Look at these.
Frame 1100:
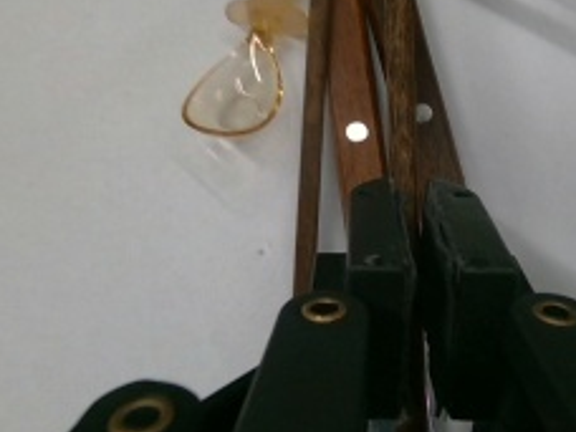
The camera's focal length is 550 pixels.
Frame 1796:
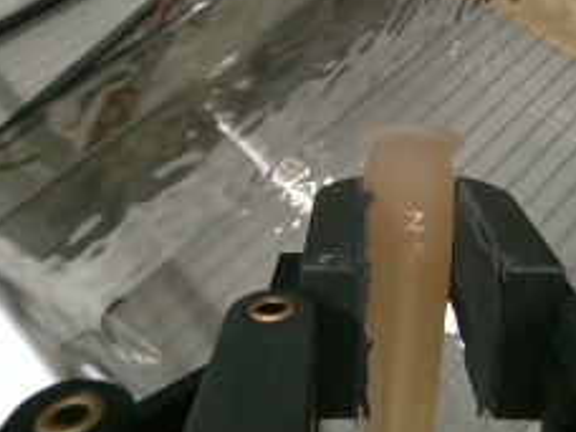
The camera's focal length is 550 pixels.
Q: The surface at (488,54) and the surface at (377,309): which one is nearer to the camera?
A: the surface at (377,309)
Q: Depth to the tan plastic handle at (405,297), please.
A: ~8.3 centimetres
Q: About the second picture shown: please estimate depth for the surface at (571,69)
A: ~25.0 centimetres
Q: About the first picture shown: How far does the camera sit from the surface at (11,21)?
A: ~21.5 centimetres
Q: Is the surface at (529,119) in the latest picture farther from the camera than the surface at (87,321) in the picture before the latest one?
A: yep
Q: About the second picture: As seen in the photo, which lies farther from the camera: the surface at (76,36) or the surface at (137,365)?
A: the surface at (76,36)
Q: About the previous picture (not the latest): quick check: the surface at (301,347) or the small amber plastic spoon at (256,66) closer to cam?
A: the surface at (301,347)
